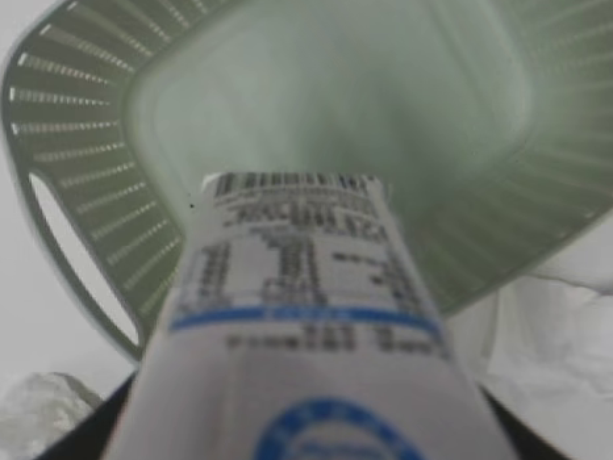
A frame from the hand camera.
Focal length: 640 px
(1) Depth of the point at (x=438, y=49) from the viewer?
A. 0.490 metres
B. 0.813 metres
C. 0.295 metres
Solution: C
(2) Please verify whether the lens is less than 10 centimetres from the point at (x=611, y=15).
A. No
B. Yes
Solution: A
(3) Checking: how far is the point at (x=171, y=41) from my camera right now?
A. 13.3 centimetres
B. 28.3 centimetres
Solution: B
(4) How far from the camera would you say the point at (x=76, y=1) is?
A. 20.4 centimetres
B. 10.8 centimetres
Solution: A
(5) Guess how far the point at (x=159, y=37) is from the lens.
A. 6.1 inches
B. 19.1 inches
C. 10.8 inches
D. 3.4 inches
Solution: C
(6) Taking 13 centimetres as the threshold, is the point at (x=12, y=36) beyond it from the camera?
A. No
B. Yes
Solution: B
